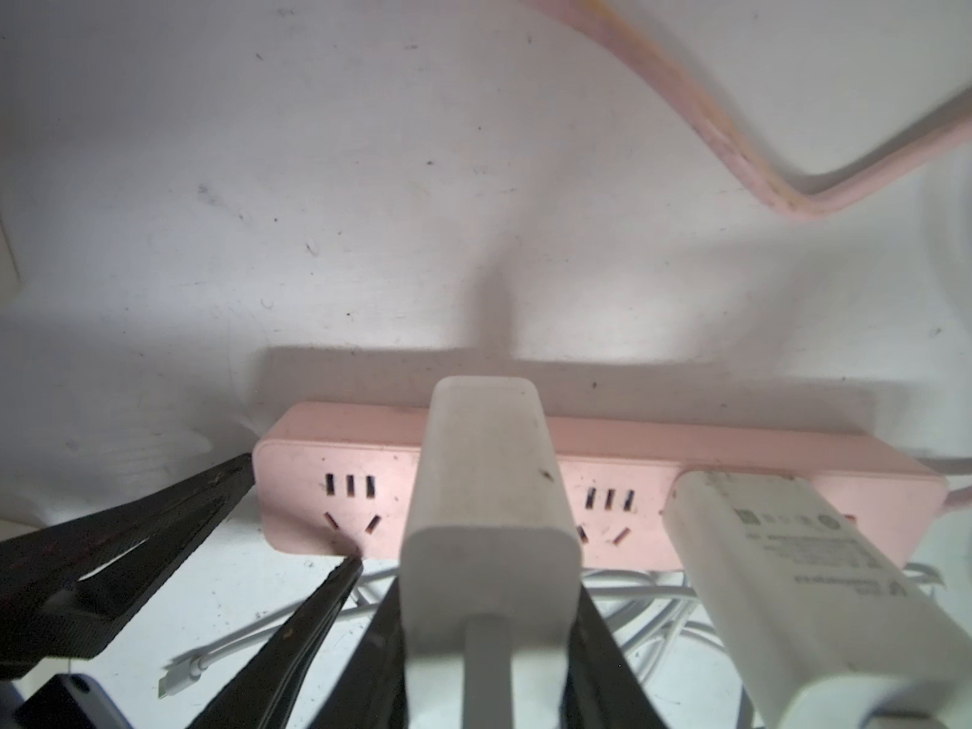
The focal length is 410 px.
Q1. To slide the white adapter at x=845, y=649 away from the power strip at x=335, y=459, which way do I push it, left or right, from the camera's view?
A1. right

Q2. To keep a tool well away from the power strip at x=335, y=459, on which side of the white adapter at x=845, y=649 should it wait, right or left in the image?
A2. right

